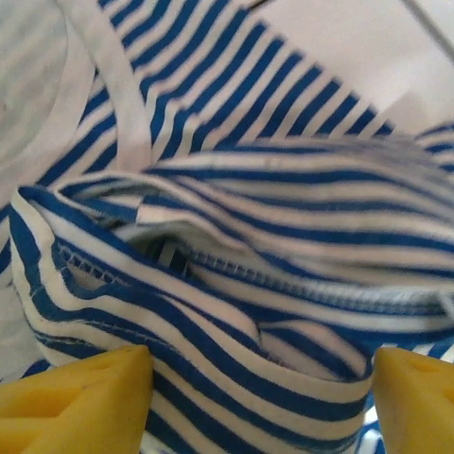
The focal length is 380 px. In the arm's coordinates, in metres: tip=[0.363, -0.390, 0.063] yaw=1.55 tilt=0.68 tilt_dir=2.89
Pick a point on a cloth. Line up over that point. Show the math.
Cloth: at (179, 79)
Spot straight below the gripper: (262, 365)
Offset right in the picture ≈ -0.025 m
Offset up in the picture ≈ 0.101 m
Picture right, in the arm's axes = (cos(yaw), sin(yaw)) = (cos(1.55), sin(1.55)) = (0.021, 1.000)
Picture up, in the arm's axes = (-sin(yaw), cos(yaw)) = (-1.000, 0.021)
Move = offset right × picture right + offset up × picture up = -0.025 × (0.021, 1.000) + 0.101 × (-1.000, 0.021) = (-0.102, -0.023) m
New position = tip + move = (0.363, -0.390) + (-0.102, -0.023) = (0.261, -0.413) m
Distance to move = √((-0.102)² + (-0.023)²) = 0.105 m
Already lined up (within 0.02 m)? 0.105 ≥ 0.02, so no
